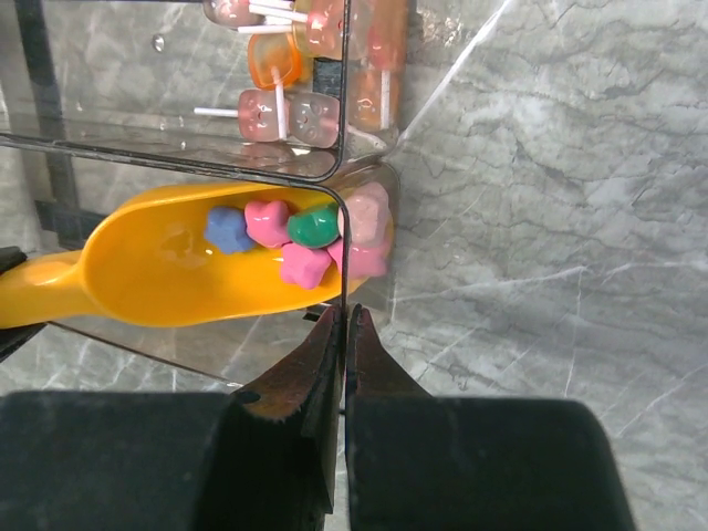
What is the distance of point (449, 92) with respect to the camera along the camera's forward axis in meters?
0.16

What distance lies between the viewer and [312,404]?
0.07m

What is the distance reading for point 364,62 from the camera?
153 millimetres

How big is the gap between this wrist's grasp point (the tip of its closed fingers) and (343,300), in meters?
0.01

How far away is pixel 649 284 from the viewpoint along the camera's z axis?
0.15 m

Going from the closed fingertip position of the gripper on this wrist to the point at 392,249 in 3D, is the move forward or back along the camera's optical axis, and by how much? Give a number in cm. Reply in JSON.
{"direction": "forward", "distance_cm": 3.1}

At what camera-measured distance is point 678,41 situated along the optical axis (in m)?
0.13

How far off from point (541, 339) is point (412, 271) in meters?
0.06

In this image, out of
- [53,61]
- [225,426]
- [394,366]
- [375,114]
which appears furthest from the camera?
[53,61]

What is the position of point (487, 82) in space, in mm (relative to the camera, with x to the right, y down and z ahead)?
(44, -63, 152)

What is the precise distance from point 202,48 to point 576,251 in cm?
17.3

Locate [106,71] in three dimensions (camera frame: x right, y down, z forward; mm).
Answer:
(-122, -92, 206)

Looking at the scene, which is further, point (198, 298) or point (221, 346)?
point (221, 346)

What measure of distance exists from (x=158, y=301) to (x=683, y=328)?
20.3 centimetres

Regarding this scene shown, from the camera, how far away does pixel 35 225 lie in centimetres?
26.2

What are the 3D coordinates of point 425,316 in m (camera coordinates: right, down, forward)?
(0.027, 0.023, 0.190)

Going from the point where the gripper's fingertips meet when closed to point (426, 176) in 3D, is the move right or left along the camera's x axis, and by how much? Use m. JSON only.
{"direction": "right", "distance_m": 0.030}

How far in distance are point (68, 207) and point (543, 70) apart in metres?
0.25

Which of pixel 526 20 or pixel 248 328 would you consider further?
pixel 248 328

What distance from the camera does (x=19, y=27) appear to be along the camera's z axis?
0.704 ft

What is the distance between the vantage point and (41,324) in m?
0.19

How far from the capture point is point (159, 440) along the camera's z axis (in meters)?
0.03

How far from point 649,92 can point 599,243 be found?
0.05m

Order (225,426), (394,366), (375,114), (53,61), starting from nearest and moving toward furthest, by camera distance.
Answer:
1. (225,426)
2. (394,366)
3. (375,114)
4. (53,61)

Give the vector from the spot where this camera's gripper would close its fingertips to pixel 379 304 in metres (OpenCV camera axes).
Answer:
(0.013, 0.000, 0.043)

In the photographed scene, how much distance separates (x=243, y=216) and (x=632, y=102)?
148mm

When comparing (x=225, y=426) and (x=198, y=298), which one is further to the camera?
(x=198, y=298)
